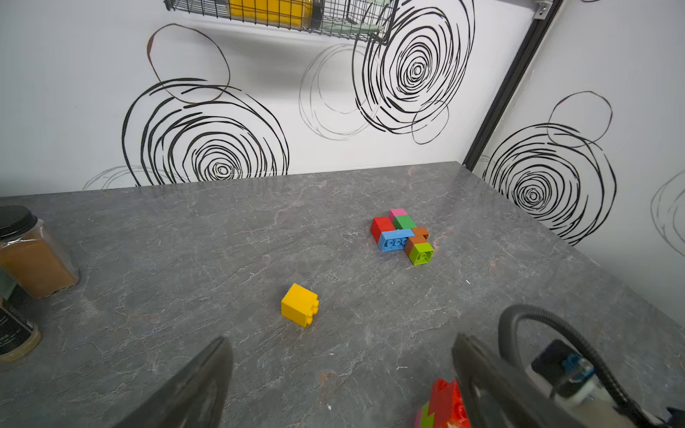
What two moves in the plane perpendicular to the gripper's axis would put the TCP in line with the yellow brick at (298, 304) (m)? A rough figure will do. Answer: 0.06 to the left / 0.15 down
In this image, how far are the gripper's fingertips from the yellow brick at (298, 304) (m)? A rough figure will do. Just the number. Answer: 0.24
